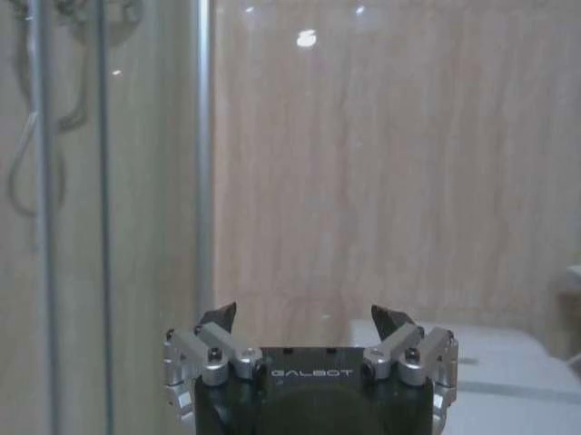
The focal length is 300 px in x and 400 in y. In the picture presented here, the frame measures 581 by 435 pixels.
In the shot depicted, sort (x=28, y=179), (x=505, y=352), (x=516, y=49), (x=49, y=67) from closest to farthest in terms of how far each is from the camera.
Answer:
(x=49, y=67), (x=505, y=352), (x=516, y=49), (x=28, y=179)

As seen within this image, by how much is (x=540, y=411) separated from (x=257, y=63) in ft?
2.621

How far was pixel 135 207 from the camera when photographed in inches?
30.59

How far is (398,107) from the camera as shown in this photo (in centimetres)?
75.4

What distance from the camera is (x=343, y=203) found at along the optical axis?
0.780 metres

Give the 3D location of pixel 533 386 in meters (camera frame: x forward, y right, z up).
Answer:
(0.499, 0.408, -0.210)

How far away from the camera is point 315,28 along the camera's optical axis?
76.7 centimetres

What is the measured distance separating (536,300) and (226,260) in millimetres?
815

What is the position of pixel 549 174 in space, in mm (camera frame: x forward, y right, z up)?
(733, 640, 91)

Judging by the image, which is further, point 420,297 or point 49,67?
point 420,297

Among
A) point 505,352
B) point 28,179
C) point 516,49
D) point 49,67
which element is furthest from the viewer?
point 28,179

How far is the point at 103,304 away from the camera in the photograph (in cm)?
45.9

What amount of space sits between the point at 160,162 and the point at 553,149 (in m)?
1.003

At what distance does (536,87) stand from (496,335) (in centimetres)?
47.5

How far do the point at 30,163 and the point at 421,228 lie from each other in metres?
1.082

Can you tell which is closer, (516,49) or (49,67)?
(49,67)

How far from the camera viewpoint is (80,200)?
0.807 meters

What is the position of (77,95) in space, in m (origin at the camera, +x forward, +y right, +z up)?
(0.788, -0.586, 0.258)

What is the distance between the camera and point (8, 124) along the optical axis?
0.807 metres

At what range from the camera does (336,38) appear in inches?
30.01

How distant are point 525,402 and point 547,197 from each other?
0.460 m

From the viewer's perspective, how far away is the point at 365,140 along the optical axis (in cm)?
76.6

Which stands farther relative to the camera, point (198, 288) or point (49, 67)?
point (198, 288)
